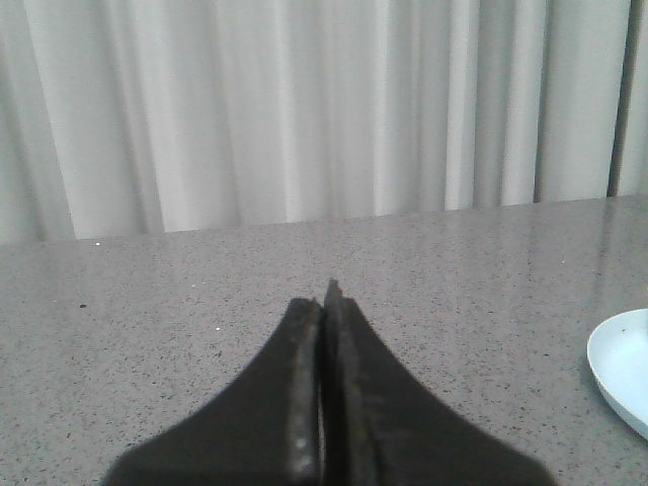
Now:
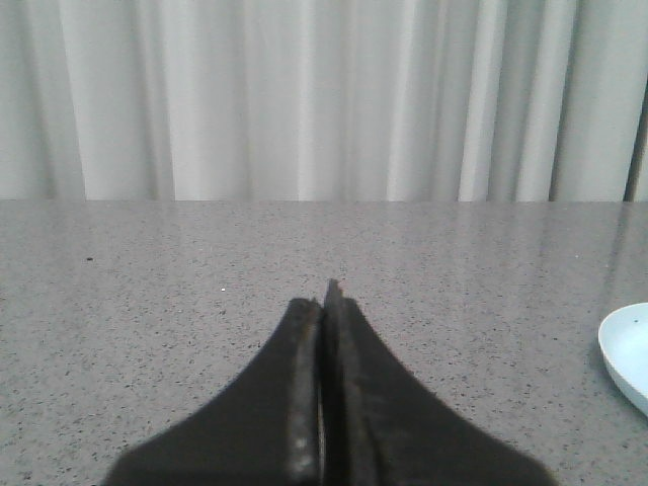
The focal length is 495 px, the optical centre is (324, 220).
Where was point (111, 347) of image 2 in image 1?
[110, 402]
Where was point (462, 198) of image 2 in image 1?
[448, 207]
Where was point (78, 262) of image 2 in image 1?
[72, 310]
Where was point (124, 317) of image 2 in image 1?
[120, 368]
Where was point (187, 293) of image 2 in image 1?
[182, 335]
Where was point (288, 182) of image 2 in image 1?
[275, 205]
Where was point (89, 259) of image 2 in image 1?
[83, 306]
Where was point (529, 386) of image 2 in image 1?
[522, 409]
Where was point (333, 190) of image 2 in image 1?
[321, 209]
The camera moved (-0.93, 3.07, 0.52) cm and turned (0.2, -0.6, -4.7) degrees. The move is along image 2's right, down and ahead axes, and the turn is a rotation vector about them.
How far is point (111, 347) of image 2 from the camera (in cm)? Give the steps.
Match in image 1: (110, 402)
Lens distortion: small
Without the rotation = (110, 402) rotated by (-0.2, 0.6, 4.7) degrees = (102, 385)
Shift in y = 385 - 347 = 38 px
Pixels from centre = 385 - 220 = 165 px
Depth = (focal length · move down - pixels from centre · move ahead) / shift = (495 · 3.07 - 165 · 0.52) / 38 = (1519.65 - 85.8) / 38 = 1433.85 / 38 = 37.7 cm
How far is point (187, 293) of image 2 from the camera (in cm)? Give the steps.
Match in image 1: (182, 335)
Lens distortion: small
Without the rotation = (182, 335) rotated by (-0.2, 0.6, 4.7) degrees = (178, 325)
Shift in y = 325 - 293 = 32 px
Pixels from centre = 325 - 220 = 105 px
Depth = (focal length · move down - pixels from centre · move ahead) / shift = (495 · 3.07 - 105 · 0.52) / 32 = (1519.65 - 54.6) / 32 = 1465.05 / 32 = 45.8 cm
